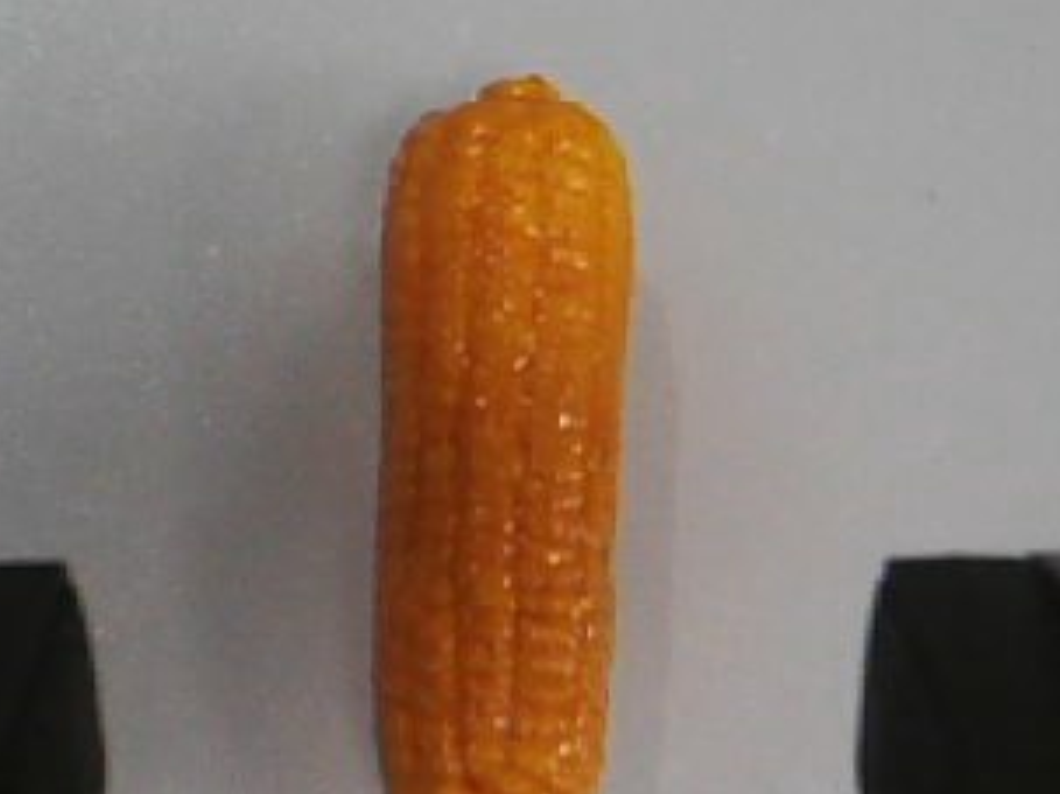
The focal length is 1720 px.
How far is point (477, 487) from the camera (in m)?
0.273
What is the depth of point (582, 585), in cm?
27.2
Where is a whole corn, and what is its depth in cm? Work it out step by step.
Pixel: (505, 201)
Opposite edges: (378, 503), (612, 507)
Apparent size = √((612 - 378)² + (507 - 503)²) = 234 px
Real size ≈ 3.8 cm
Distance = focal length · real size / apparent size = 1720 · 3.8 / 234 = 27.9 cm
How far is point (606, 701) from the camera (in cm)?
27.8
